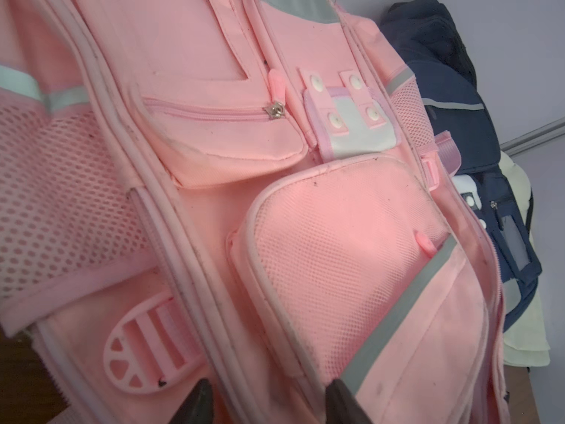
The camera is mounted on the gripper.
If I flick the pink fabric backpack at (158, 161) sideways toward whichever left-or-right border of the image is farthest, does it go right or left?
right
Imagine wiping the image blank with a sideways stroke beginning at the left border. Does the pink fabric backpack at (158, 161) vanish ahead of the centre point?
yes
